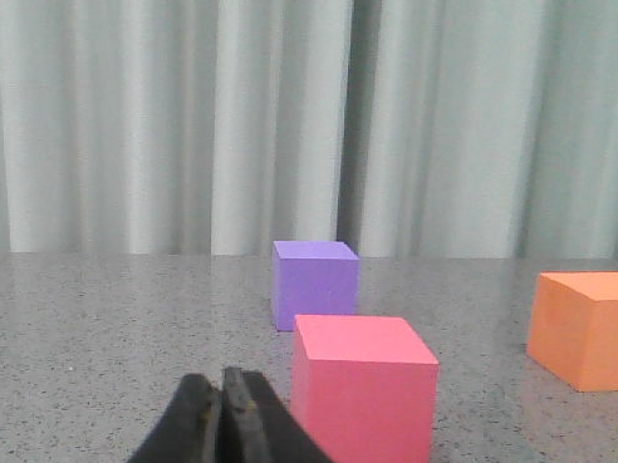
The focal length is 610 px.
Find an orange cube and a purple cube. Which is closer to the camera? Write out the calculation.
Orange cube: pixel (577, 329), depth ≈ 39.0 cm
Purple cube: pixel (315, 284), depth ≈ 47.1 cm
Compare the depths: 39.0 < 47.1
Closer: orange cube
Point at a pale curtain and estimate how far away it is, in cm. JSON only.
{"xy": [107, 126], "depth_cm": 68.7}
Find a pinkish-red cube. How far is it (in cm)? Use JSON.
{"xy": [366, 395], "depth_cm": 28.5}
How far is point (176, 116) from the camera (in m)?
0.692
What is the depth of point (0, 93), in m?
0.660
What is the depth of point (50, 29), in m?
0.660
